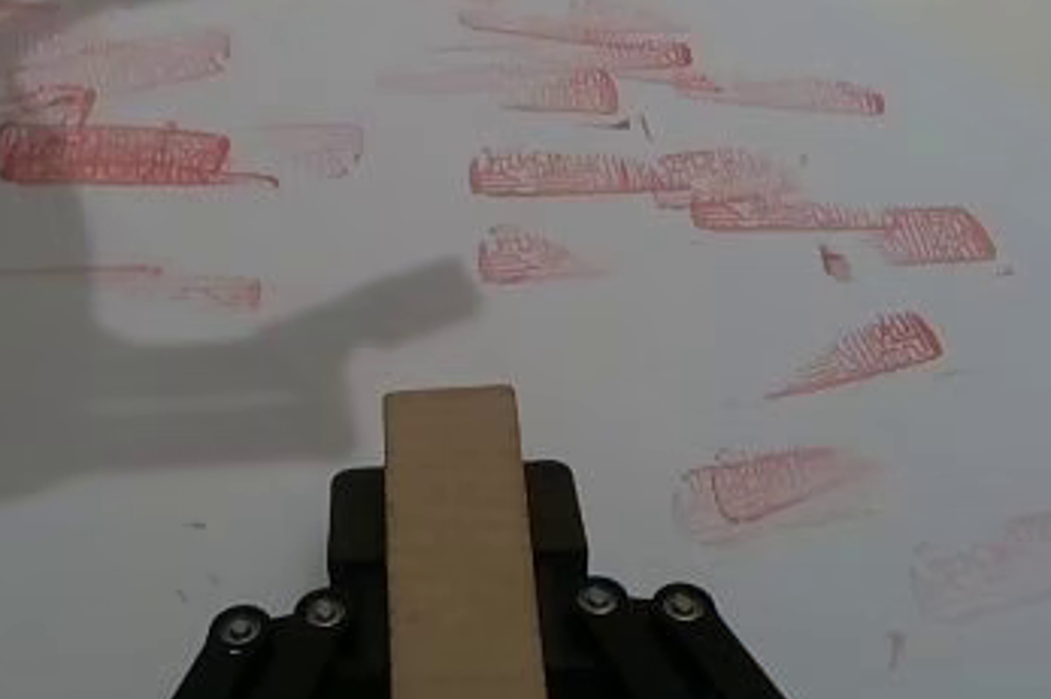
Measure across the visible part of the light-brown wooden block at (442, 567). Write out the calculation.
Actual size ≈ 1.7 cm
Edge pixels: (389, 569), (531, 564)
Size in the image = √((531 − 389)² + (569 − 564)²) = 142 px
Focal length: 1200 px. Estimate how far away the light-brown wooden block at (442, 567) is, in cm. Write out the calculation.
Distance = focal length × actual size / size in the image = 1200 × 1.7 / 142 = 14.4 cm
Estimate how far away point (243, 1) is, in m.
0.234
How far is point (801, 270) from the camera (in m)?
0.213
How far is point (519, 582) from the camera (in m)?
0.137
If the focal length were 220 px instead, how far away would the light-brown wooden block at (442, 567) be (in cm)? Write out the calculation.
Distance = focal length × actual size / size in the image = 220 × 1.7 / 142 = 2.6 cm
